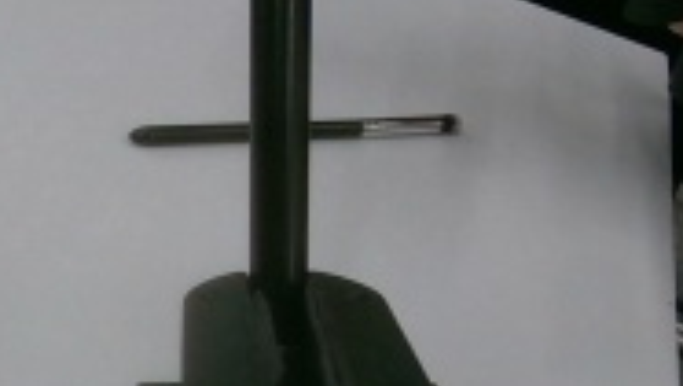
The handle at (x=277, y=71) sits eighty-two millimetres from the camera.
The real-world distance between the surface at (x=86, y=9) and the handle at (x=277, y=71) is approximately three hundred sixteen millimetres.
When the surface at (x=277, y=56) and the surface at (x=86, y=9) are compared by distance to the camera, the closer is the surface at (x=277, y=56).
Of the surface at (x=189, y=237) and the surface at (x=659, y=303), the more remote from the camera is the surface at (x=659, y=303).
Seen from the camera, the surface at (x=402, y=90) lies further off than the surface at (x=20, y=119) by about ninety-four millimetres.
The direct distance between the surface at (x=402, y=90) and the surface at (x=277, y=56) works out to three hundred twenty millimetres.
